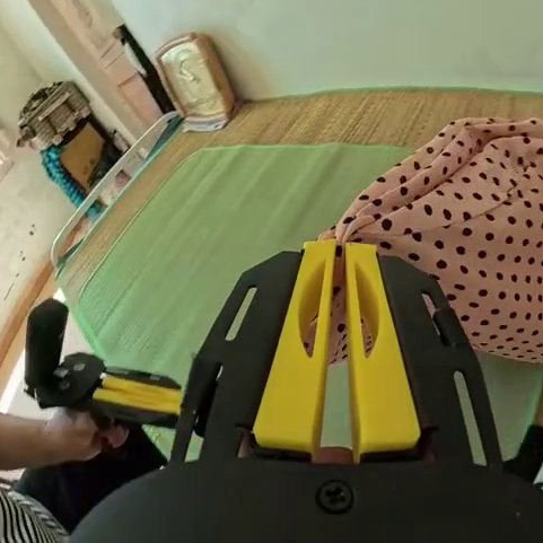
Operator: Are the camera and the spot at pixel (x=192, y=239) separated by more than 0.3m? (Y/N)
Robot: Y
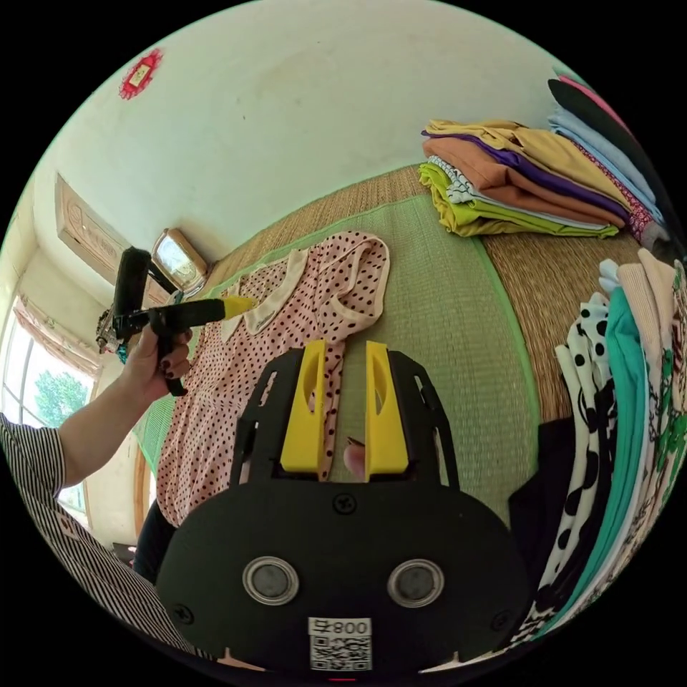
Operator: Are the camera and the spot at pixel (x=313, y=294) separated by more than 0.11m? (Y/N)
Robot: Y
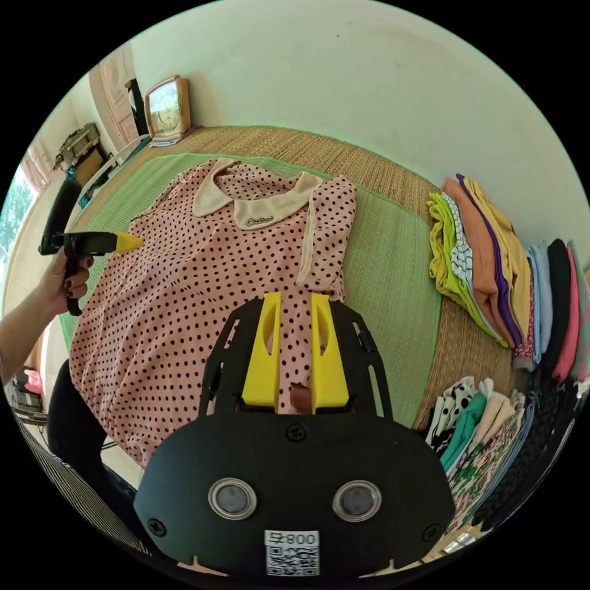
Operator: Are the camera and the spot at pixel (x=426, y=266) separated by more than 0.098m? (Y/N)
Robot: Y
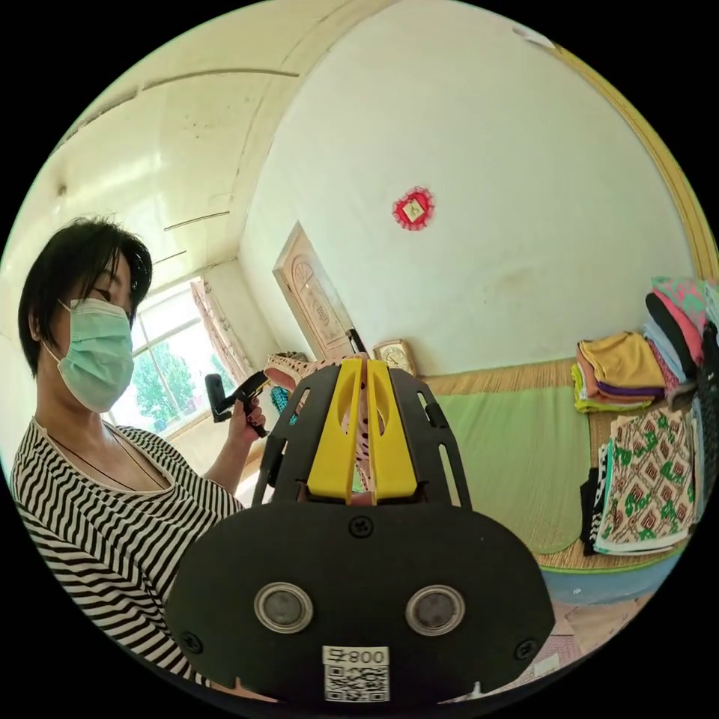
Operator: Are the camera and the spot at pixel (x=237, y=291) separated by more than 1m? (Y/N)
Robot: Y
